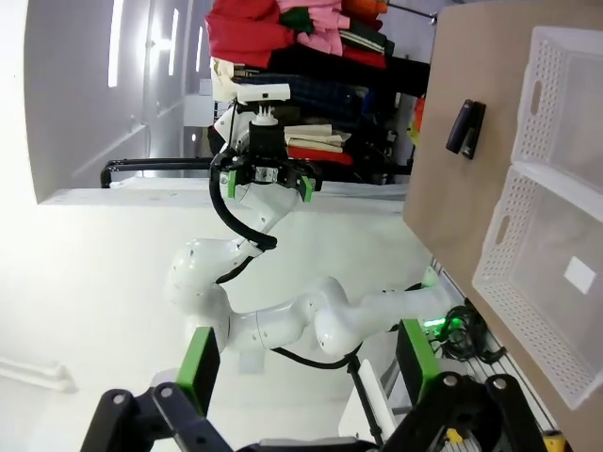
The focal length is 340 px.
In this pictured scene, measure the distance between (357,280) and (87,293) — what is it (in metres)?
1.762

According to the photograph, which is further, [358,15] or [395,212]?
[395,212]

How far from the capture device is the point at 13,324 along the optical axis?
1919mm

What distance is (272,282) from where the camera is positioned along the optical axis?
6.807 ft

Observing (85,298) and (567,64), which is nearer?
(567,64)

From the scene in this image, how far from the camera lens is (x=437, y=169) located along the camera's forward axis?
761 millimetres

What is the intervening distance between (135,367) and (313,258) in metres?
1.578

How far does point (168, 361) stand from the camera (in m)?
2.208

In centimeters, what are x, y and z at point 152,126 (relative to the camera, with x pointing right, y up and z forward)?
(-180.0, 124.2, 371.5)

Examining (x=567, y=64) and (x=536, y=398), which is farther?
(x=536, y=398)

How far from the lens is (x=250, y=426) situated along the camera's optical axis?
242.8cm

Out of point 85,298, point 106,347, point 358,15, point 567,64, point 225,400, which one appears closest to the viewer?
point 567,64

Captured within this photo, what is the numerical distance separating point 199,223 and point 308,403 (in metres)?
1.875

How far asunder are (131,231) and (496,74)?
181.2 cm

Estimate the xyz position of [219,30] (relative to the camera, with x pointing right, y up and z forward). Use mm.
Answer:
(-409, 984, 1456)

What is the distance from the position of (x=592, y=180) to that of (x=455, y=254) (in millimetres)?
371

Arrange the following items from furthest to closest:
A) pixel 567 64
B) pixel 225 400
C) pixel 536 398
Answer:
pixel 225 400 > pixel 536 398 > pixel 567 64

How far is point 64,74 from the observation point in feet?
5.416

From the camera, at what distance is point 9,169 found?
1.453 meters

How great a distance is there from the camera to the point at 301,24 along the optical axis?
1.387 m

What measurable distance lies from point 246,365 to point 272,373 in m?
0.222

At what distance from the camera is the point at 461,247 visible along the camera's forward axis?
0.672 metres

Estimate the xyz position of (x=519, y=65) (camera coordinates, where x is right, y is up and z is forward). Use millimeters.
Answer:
(379, 287, 461)
